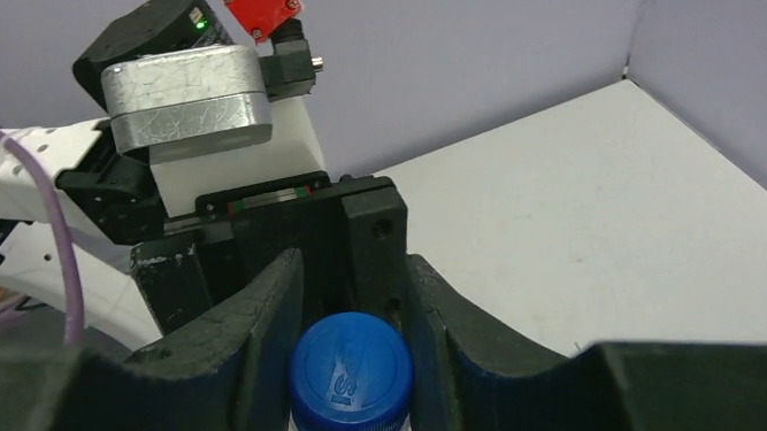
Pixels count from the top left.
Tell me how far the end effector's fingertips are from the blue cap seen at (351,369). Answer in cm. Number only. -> 4.4
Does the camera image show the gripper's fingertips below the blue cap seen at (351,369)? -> no
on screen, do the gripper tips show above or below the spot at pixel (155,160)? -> below
